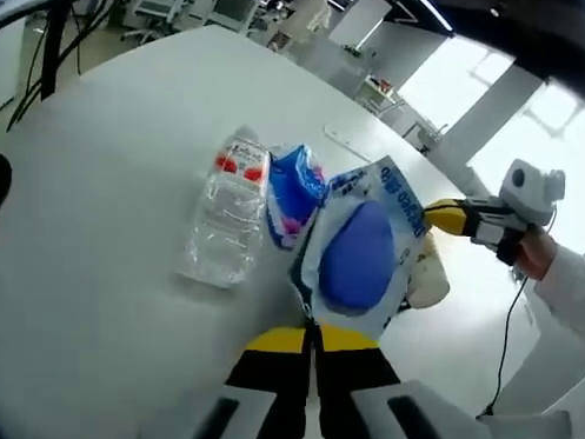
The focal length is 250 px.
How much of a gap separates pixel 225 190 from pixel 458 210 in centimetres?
24.0

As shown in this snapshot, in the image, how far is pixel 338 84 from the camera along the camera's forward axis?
4.931 feet

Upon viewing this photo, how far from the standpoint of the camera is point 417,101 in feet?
11.497

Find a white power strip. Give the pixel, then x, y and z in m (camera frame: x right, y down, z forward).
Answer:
(347, 145), at (0.124, -0.169, 0.537)

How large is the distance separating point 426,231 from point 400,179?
0.066 meters

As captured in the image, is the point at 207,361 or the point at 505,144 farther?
the point at 505,144

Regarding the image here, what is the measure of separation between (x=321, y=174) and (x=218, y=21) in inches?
99.76

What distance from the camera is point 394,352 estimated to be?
9.01 inches

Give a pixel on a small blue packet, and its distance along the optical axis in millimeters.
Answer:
[293, 188], 289 millimeters

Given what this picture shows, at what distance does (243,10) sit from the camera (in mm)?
1730

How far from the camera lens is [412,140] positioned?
10.262 ft

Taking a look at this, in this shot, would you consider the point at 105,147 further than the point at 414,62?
No

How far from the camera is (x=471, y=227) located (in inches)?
8.82

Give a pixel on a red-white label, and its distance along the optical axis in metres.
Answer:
(241, 159), 0.198 metres

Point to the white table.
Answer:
(82, 278)

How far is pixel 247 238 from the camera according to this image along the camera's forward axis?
0.174 m

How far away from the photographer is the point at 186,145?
0.830 feet

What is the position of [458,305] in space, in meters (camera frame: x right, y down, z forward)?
(0.315, 0.169, 0.380)

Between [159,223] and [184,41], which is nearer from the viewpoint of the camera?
[159,223]

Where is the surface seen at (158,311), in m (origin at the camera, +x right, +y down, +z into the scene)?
(-0.091, 0.061, 0.142)

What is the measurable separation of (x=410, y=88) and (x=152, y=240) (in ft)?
15.846
